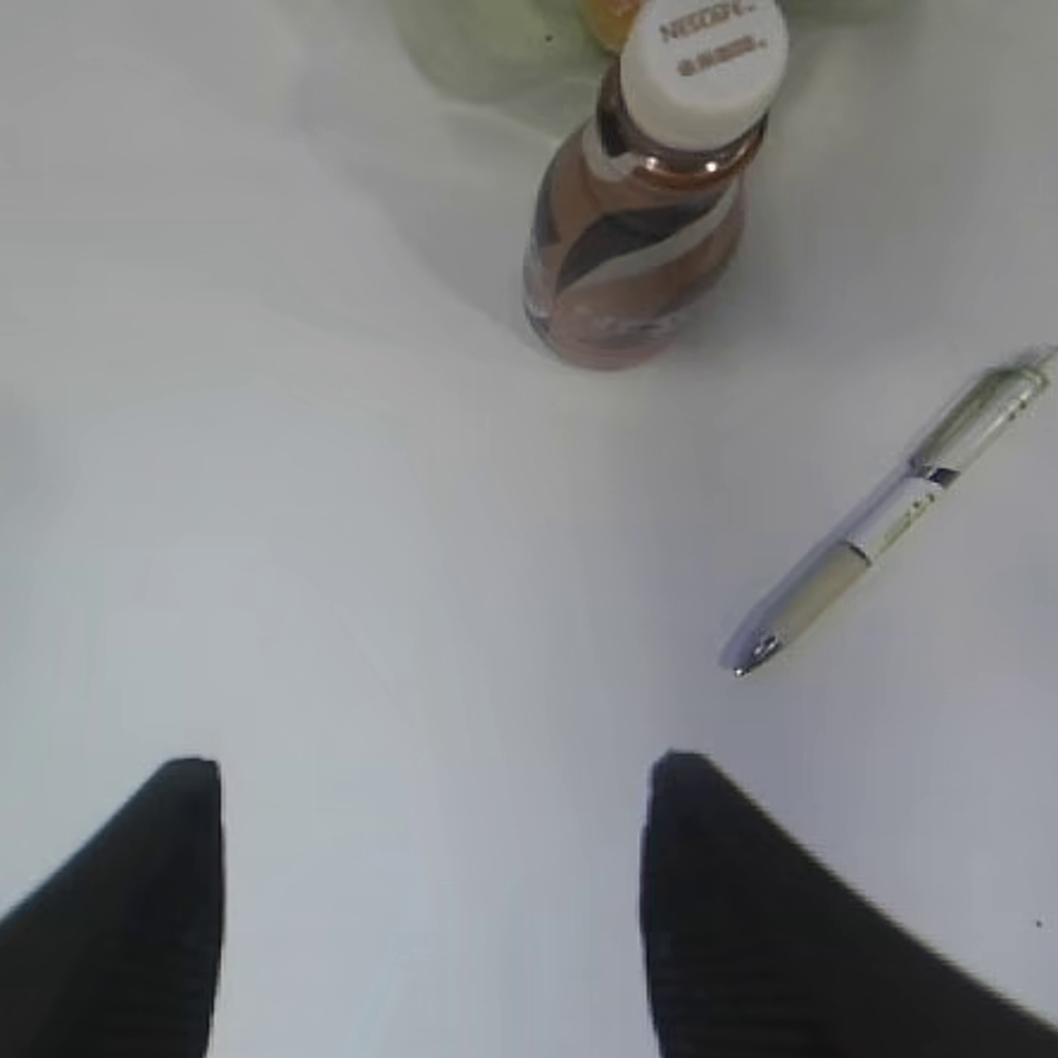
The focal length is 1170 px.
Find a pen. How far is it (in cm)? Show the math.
Location: (1004, 393)
Edge pixels: (734, 670), (1047, 347)
Apparent span = √((1047 − 734)² + (670 − 347)²) = 450 px
Physical span ≈ 15.0 cm
Depth = focal length × physical span ÷ apparent span = 1170 × 15.0 ÷ 450 = 39.0 cm
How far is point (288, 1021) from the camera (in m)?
0.372
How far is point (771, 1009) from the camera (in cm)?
8.3
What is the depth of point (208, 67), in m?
0.408
